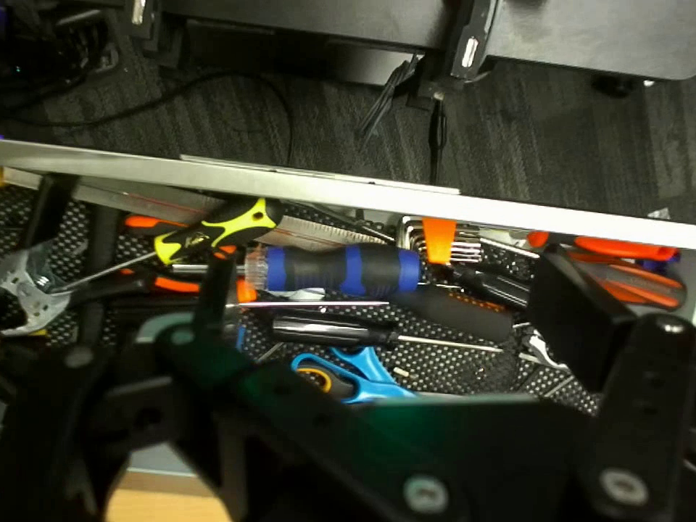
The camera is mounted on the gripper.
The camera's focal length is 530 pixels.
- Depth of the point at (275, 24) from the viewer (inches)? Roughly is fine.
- 18 inches
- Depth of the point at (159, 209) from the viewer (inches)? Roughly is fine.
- 17 inches
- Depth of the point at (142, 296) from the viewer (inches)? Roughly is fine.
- 18 inches
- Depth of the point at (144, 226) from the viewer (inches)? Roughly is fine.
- 17 inches
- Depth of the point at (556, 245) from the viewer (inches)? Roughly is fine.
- 19 inches
